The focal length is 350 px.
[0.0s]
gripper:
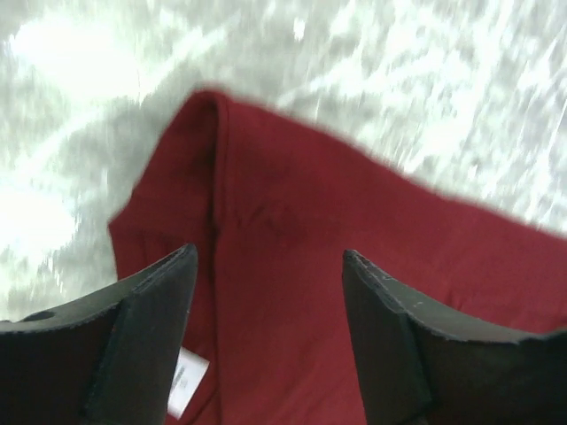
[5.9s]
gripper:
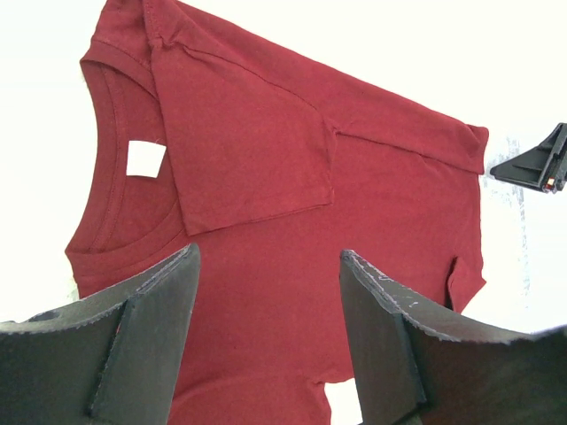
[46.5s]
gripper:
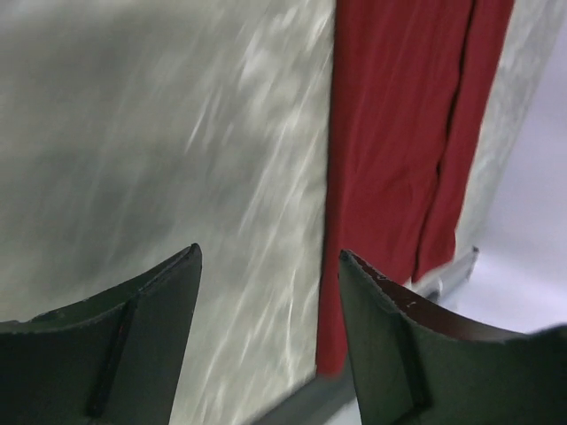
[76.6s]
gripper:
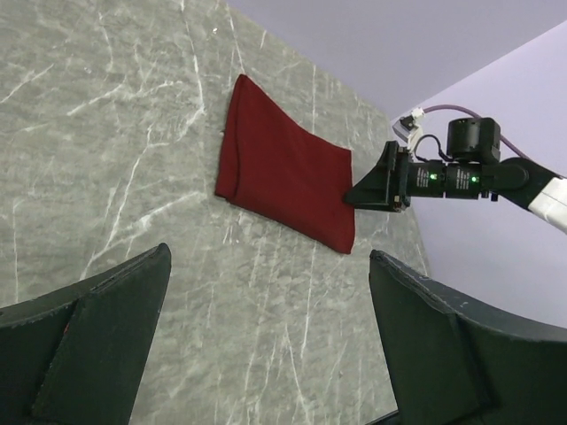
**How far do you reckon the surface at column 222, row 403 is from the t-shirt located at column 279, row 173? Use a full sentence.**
The Euclidean distance from the surface at column 222, row 403 to the t-shirt located at column 279, row 173 measures 32.1 centimetres.

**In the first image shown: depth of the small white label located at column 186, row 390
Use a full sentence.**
Looking through the camera, the small white label located at column 186, row 390 is about 20.0 centimetres away.

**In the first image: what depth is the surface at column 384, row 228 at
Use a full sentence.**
The z-distance from the camera to the surface at column 384, row 228 is 24.3 centimetres.

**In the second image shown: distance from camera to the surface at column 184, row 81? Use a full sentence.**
The range from the camera to the surface at column 184, row 81 is 33.0 centimetres.

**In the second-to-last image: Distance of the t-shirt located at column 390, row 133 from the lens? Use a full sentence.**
The distance between the camera and the t-shirt located at column 390, row 133 comes out to 26.9 centimetres.

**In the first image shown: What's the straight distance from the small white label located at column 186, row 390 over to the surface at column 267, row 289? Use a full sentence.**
From the small white label located at column 186, row 390 to the surface at column 267, row 289 it is 7.4 centimetres.

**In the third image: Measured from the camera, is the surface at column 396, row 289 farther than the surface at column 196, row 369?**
no

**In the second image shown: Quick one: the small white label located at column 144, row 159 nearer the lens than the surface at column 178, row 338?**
no

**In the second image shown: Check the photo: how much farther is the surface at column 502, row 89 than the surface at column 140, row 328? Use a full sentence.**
Behind the surface at column 140, row 328, at a greater camera distance, sits the surface at column 502, row 89, by 62.8 centimetres.

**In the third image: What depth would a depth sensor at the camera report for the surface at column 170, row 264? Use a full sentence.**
The surface at column 170, row 264 lies at roughly 11.9 centimetres from the camera.

